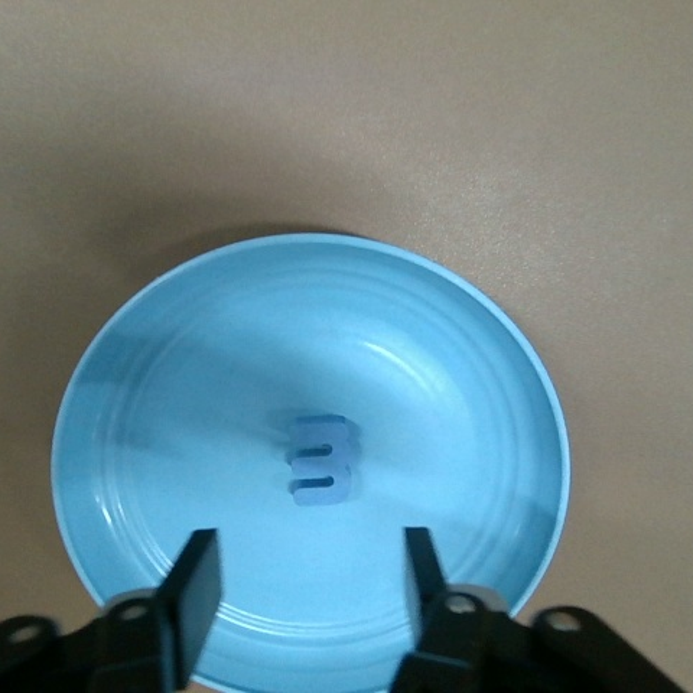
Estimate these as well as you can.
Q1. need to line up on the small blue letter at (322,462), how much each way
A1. Go 1 millimeter right and 7 millimeters up.

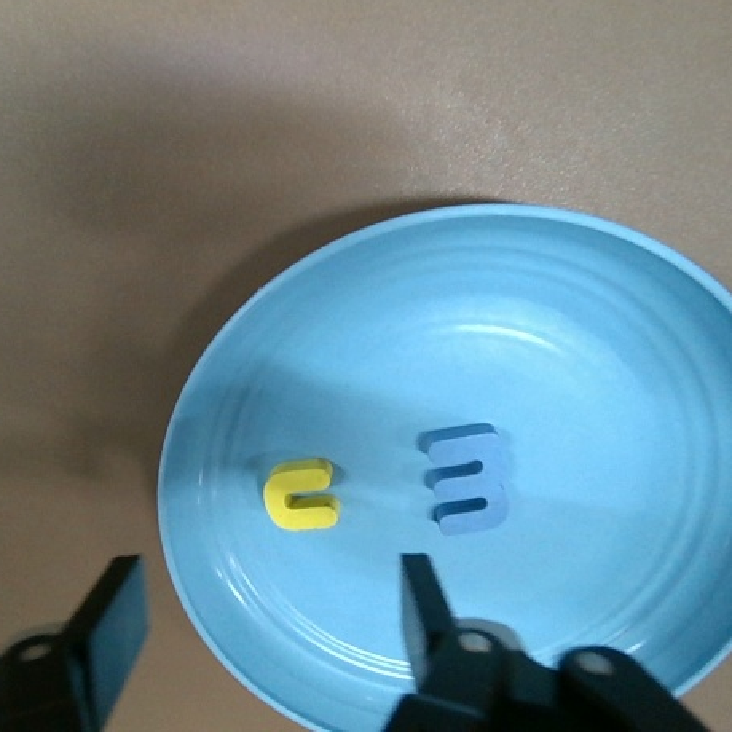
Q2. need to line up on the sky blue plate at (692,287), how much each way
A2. Go 116 millimeters right and 76 millimeters up.

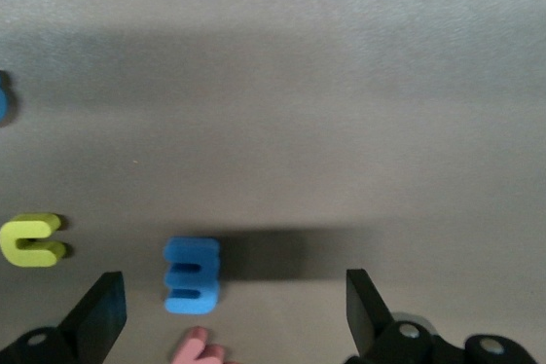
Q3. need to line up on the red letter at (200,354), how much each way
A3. Go 19 millimeters left and 49 millimeters down.

